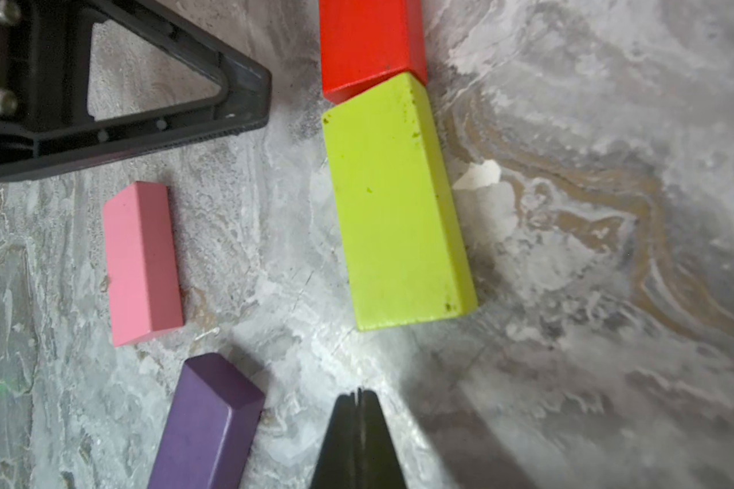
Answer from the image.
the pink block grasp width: 3 centimetres
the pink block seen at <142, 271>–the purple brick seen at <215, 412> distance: 6 centimetres
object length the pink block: 6 centimetres
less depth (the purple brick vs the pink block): the purple brick
